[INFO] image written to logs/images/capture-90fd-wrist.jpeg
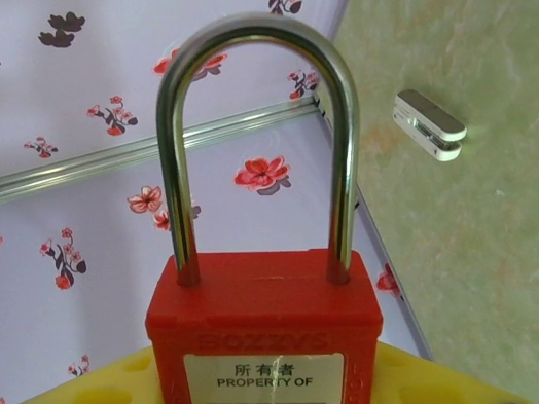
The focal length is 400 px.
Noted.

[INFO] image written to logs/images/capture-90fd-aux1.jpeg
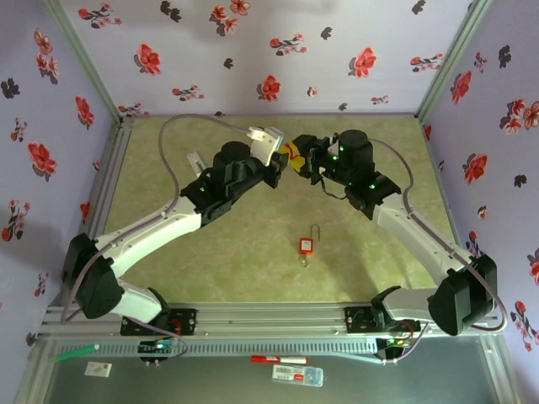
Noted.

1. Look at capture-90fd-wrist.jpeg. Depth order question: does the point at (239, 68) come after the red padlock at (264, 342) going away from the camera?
Yes.
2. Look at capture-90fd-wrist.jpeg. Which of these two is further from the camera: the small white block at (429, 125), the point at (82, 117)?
The point at (82, 117).
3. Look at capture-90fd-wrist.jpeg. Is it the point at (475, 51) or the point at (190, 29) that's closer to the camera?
The point at (475, 51).
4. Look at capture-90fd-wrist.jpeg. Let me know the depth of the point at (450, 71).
43.6 cm.
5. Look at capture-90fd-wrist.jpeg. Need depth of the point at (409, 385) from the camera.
7.1 cm.
